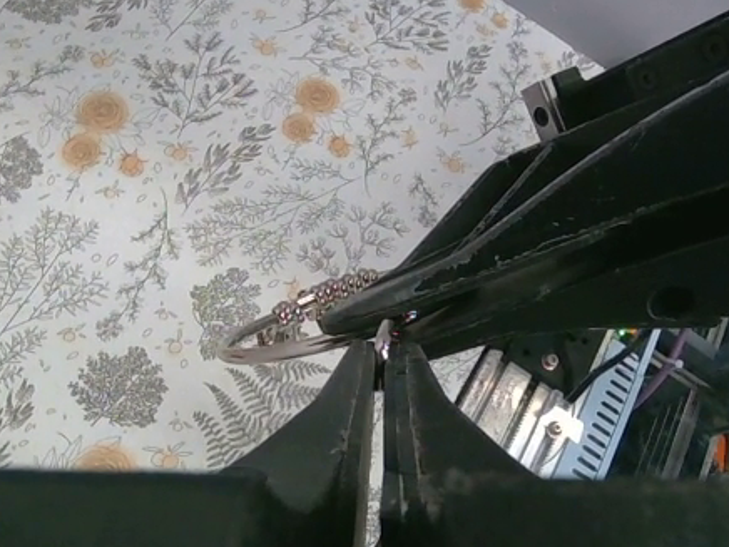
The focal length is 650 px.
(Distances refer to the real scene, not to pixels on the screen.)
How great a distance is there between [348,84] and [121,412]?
346mm

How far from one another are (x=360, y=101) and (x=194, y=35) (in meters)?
0.158

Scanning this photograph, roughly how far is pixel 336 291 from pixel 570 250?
0.204ft

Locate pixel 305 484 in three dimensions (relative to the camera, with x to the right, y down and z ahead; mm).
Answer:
(-6, 23, 72)

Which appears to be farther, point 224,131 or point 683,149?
point 224,131

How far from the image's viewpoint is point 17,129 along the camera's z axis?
1.693ft

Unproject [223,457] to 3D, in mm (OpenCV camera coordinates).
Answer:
(-97, 127, 454)

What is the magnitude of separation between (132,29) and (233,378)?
32.6cm

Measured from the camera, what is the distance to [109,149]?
0.527 meters

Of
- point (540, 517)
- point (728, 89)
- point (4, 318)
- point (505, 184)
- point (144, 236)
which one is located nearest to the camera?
point (540, 517)

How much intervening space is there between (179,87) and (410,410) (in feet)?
1.718

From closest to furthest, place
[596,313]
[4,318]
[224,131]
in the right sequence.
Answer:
[596,313], [4,318], [224,131]

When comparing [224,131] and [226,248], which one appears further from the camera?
[224,131]

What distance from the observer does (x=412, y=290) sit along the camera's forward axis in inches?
6.06

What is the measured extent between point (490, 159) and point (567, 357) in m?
0.198

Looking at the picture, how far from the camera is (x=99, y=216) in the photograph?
0.503 meters

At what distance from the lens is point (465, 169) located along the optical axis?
0.596 metres

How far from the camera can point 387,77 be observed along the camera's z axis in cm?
61.9

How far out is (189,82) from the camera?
568 mm

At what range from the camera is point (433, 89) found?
0.626 m

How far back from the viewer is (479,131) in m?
0.618

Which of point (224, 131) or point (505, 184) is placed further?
point (224, 131)

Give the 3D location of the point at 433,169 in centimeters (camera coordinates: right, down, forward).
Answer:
(6.3, -9.4, 58.9)
